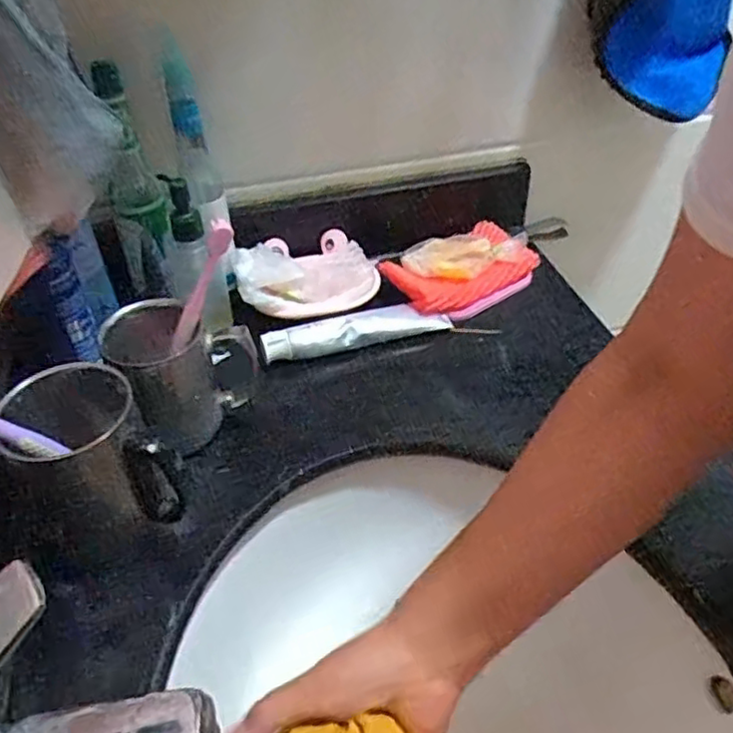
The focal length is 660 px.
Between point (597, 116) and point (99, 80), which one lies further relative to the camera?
point (597, 116)

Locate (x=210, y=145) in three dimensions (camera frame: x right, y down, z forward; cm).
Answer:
(-14.5, -20.6, 60.4)

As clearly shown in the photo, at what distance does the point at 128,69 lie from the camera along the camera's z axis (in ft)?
1.592

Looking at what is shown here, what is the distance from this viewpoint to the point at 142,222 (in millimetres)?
564

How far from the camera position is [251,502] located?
0.493 metres

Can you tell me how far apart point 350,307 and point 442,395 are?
5.13 inches

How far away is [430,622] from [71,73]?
0.433m

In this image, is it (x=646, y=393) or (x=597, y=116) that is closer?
(x=646, y=393)

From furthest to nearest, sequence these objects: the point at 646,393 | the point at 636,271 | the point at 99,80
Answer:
1. the point at 636,271
2. the point at 99,80
3. the point at 646,393

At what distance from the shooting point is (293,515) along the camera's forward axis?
54.5 cm

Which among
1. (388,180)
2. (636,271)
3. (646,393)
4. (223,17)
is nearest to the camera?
(646,393)

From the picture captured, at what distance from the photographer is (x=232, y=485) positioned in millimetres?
502

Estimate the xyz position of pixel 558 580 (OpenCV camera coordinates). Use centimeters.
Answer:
(10.9, 12.1, 38.3)

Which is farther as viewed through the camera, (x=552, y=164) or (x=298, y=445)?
(x=552, y=164)

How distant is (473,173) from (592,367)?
1.287 ft

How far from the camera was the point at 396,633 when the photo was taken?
0.391 m

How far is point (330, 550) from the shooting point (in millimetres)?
571

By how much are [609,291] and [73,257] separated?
73.6 cm

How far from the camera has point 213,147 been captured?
60.9 cm

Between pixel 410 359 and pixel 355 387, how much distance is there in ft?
0.202

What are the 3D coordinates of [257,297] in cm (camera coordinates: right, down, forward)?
(-10.3, -6.5, 62.1)

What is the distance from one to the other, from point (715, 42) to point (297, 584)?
2.151 ft

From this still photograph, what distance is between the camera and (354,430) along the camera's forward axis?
1.839ft
